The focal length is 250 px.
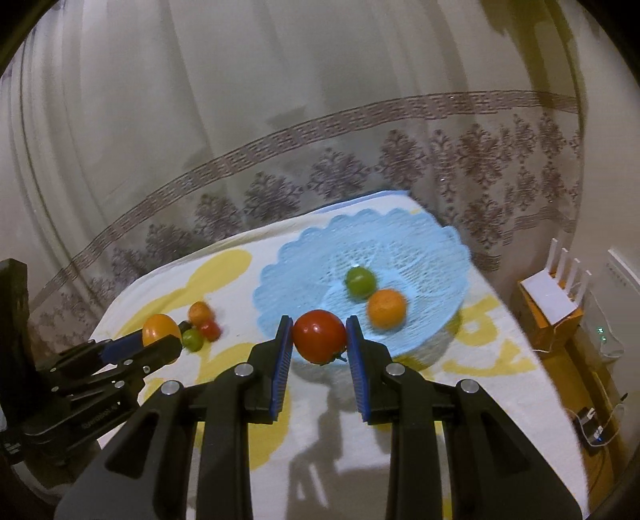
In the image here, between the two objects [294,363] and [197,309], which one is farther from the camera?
[197,309]

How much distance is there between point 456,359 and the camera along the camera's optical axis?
0.172m

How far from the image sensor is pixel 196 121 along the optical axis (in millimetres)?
416

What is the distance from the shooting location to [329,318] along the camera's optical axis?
116 millimetres

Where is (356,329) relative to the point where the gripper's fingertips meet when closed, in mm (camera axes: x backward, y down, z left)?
(22, -7, -16)

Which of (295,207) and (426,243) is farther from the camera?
(295,207)

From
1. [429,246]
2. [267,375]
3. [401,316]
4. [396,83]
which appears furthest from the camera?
[396,83]

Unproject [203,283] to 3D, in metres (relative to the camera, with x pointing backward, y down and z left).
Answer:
(-0.422, 0.039, 0.212)

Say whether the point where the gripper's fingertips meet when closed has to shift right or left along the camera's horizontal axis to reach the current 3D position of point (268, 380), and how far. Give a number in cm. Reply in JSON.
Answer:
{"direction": "left", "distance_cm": 1.8}

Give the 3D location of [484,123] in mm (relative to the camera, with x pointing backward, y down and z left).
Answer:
(-346, -275, -329)

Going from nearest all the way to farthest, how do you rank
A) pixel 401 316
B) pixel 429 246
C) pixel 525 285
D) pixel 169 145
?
pixel 401 316 → pixel 429 246 → pixel 169 145 → pixel 525 285

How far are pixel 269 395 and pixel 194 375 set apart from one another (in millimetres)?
254

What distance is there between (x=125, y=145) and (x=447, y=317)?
68.2 cm

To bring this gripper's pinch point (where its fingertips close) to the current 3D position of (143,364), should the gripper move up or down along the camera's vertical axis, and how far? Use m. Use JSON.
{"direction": "down", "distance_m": 0.028}

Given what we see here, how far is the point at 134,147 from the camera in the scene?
41.1cm

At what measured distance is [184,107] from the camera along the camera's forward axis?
39.0 cm

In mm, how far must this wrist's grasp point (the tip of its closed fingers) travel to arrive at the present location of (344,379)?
95

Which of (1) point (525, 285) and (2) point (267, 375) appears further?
(1) point (525, 285)

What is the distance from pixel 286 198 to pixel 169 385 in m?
0.514

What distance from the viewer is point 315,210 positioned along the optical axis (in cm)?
56.9

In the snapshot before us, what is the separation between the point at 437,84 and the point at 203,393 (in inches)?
19.90

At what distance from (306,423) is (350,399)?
4.2 cm

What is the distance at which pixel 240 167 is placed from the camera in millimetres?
481

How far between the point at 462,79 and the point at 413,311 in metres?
0.446

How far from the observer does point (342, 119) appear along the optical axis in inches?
17.20

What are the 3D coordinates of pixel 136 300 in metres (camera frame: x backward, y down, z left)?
(-0.451, 0.087, 0.420)

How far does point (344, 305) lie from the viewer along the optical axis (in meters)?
0.266
